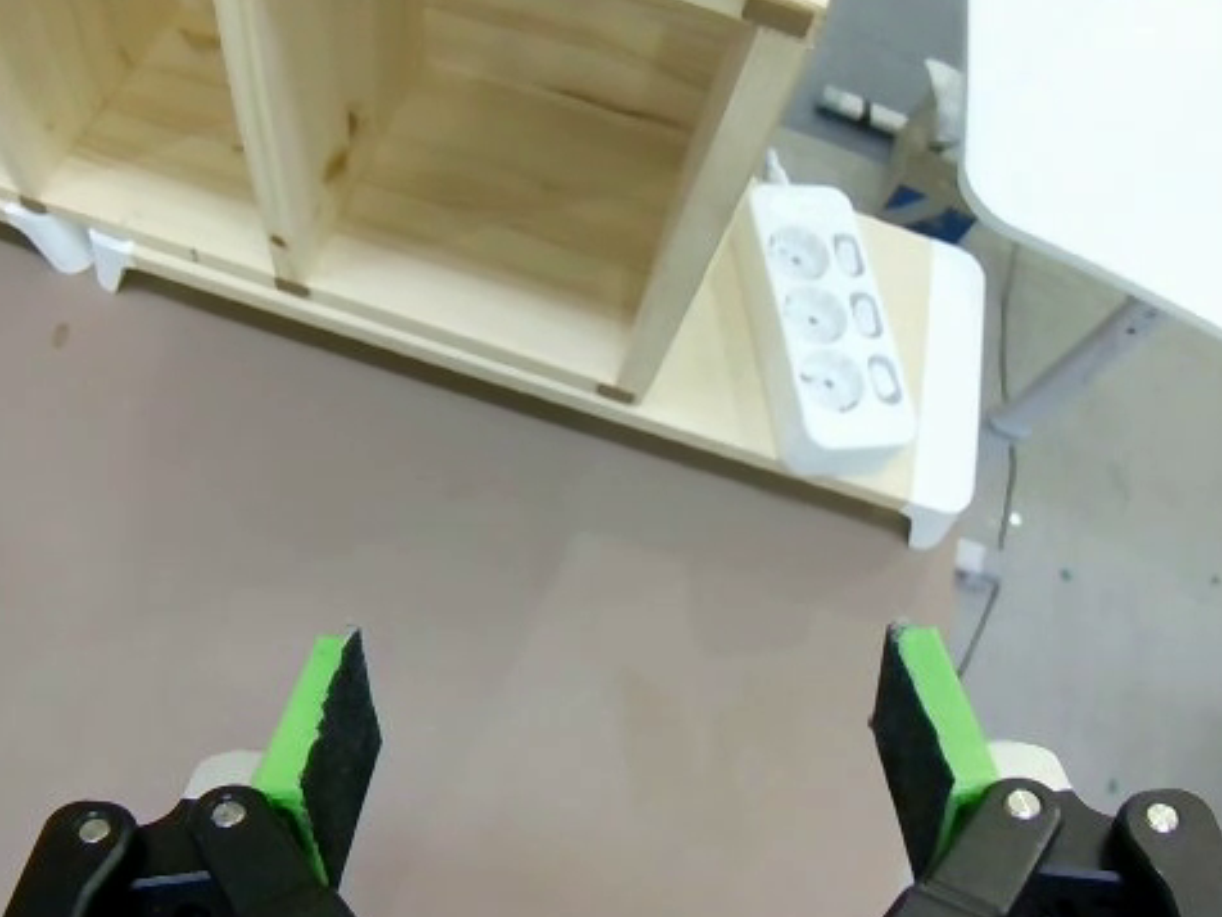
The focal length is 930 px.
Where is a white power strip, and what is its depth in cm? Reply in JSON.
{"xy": [838, 391], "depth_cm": 49.7}
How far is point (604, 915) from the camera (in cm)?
43.8
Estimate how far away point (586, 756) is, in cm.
47.5
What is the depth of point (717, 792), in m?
0.477
